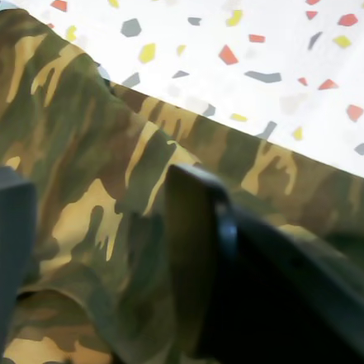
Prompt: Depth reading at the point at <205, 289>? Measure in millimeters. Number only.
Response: 88

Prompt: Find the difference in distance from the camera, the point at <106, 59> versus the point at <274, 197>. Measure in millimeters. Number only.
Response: 46

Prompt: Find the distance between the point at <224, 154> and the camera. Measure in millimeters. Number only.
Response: 249

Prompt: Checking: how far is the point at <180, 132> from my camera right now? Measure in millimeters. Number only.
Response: 257

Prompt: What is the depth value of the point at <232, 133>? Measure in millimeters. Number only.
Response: 253

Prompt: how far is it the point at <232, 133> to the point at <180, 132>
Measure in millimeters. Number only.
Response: 27

